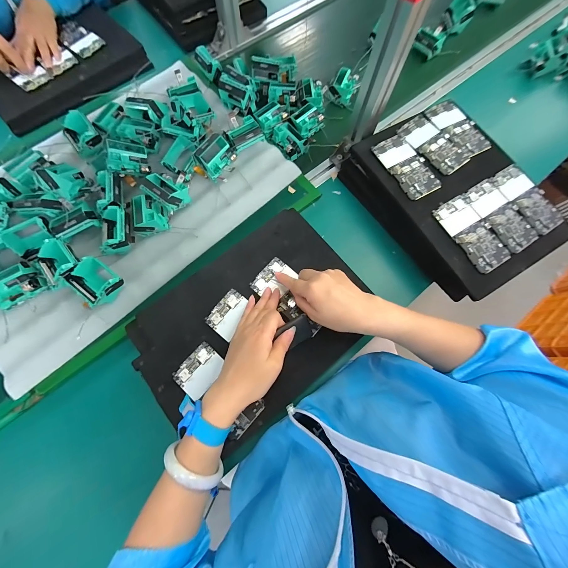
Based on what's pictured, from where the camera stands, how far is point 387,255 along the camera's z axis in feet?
1.59

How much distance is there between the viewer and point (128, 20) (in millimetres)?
661

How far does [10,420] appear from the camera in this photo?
358mm

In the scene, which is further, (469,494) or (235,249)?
(235,249)

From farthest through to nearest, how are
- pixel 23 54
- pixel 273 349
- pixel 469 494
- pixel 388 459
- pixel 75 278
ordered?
pixel 23 54, pixel 75 278, pixel 273 349, pixel 388 459, pixel 469 494

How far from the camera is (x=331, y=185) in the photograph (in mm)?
505

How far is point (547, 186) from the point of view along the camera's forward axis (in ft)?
2.79

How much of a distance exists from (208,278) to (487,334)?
400 millimetres

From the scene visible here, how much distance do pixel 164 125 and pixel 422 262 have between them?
54.4cm

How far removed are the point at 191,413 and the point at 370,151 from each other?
497 millimetres

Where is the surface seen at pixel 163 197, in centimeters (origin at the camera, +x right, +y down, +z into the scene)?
(-20.6, -14.7, 41.0)

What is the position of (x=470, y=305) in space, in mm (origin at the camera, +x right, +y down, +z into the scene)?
(1403, 159, 1802)

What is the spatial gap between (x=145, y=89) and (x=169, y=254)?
0.35 meters

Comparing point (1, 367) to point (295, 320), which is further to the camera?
point (1, 367)

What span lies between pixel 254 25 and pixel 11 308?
0.82 meters

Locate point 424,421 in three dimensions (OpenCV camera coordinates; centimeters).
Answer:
(14.1, 13.8, 24.1)

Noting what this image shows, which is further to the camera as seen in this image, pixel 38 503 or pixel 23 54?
pixel 23 54

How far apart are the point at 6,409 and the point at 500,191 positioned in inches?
34.09

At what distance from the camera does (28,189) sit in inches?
16.92

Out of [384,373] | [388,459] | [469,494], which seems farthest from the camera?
[384,373]

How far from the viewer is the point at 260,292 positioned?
0.38 meters

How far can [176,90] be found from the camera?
1.598ft

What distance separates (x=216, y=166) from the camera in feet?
1.45
